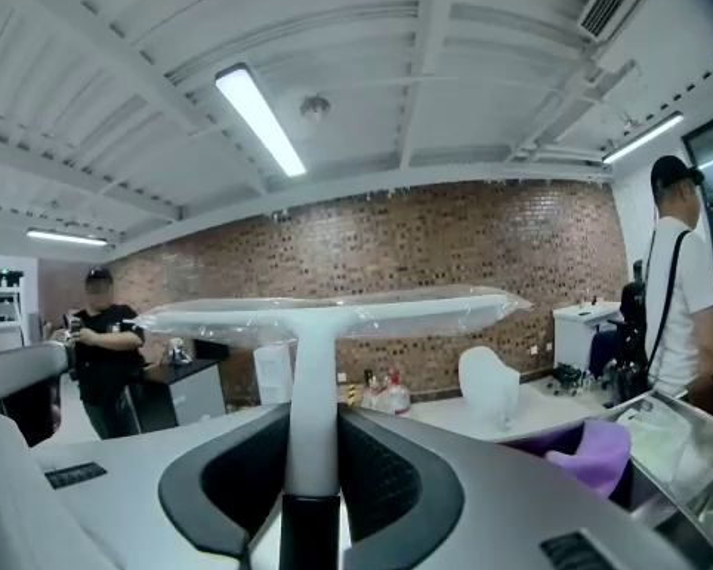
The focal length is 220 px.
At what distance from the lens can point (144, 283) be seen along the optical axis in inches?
115.63

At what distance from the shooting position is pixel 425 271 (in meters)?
2.812

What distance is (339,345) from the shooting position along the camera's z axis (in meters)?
2.805

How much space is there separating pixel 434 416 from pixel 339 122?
134.07 inches

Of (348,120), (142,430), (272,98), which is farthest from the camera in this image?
(348,120)

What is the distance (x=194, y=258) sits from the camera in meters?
2.917

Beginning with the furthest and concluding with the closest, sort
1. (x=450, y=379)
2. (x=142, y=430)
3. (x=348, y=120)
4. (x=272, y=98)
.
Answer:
(x=450, y=379) > (x=348, y=120) > (x=272, y=98) > (x=142, y=430)

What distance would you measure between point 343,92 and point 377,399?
2.819m

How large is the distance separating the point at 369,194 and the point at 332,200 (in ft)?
1.622

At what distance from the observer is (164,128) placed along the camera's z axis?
1.386 metres

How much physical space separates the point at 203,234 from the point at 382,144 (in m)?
2.908

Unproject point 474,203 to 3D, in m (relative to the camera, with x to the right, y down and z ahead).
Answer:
(1.590, -1.071, 2.853)

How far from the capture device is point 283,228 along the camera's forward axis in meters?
2.888

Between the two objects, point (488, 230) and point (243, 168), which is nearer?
point (243, 168)

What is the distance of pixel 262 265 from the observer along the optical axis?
286.7cm

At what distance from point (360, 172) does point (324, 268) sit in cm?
140.9

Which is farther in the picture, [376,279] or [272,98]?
[376,279]

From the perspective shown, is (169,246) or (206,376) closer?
(206,376)

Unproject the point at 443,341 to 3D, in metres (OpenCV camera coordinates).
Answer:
(1.116, 0.700, 2.797)

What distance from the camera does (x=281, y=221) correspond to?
289.6cm

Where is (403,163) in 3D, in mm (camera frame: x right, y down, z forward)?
(643, -1557, 2752)

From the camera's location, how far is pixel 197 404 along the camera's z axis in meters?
0.925

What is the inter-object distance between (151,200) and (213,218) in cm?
103.7
